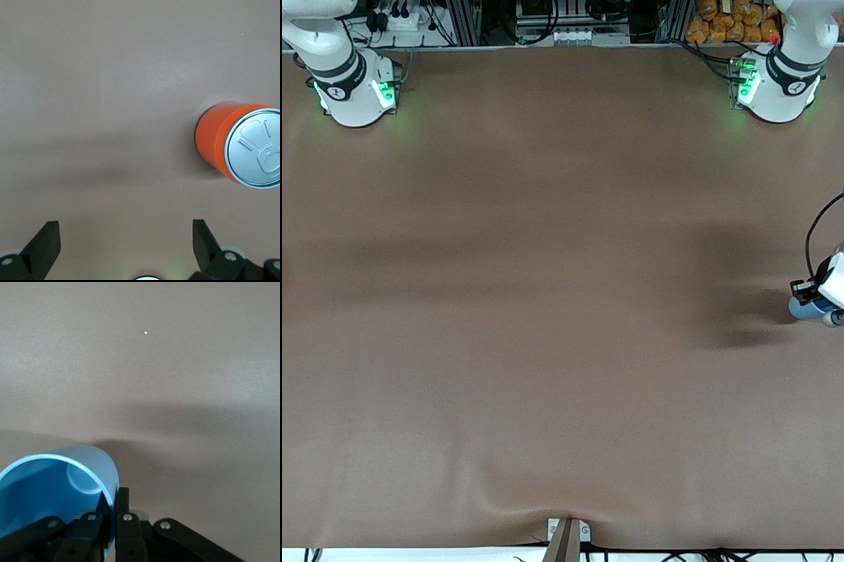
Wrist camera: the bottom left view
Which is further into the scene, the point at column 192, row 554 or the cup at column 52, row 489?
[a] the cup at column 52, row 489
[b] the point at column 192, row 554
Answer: [a]
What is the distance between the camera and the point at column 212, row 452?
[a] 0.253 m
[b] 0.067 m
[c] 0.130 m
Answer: [a]
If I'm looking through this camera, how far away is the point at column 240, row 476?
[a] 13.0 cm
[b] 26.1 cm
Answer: [b]
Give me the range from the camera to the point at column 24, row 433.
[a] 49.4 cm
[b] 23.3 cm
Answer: [b]
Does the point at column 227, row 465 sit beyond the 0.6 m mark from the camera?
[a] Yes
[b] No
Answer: [b]
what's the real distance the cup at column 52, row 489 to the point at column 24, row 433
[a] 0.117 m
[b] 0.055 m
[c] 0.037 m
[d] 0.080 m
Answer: [d]
